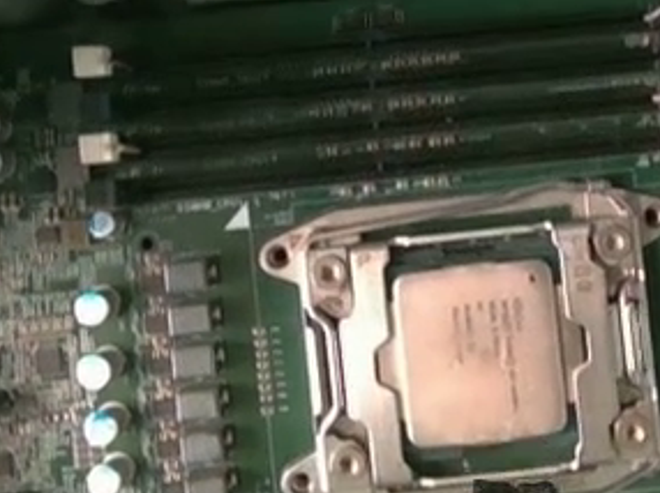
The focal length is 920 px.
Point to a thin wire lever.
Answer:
(421, 213)

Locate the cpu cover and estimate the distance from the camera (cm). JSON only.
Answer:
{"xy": [615, 369], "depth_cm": 21.7}

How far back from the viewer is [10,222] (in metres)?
0.239

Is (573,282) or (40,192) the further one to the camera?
(40,192)

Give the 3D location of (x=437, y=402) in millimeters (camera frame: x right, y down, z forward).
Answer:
(26, 37, 221)

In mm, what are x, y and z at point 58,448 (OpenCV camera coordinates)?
(-65, 49, 240)

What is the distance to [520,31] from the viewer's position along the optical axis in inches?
8.64

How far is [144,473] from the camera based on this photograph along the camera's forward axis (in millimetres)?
238

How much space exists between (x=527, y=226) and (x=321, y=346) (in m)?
0.058

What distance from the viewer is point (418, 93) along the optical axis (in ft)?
0.734

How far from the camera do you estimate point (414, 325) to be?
0.221 metres

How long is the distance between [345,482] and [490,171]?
83 millimetres

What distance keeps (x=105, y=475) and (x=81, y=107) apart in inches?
3.43

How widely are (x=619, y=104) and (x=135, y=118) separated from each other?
0.119 m

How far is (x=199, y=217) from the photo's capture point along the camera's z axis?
0.766ft

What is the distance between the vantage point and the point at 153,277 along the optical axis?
235 mm

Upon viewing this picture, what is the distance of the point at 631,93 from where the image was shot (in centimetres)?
21.6
